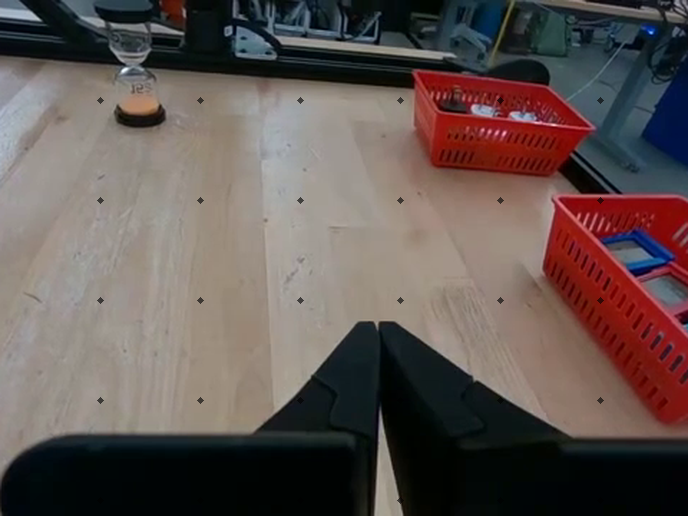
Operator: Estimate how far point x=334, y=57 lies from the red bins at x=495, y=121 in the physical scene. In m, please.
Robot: 0.283 meters.
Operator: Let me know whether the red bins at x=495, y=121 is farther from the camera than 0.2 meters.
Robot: Yes.
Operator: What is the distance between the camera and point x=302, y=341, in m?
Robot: 0.262 meters.
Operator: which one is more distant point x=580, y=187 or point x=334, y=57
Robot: Point x=334, y=57.
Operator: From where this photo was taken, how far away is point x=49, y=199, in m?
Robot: 0.327 meters.
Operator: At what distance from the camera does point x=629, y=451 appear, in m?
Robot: 0.035 meters.
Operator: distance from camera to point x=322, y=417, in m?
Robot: 0.062 meters.
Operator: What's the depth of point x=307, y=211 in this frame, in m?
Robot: 0.361 meters.
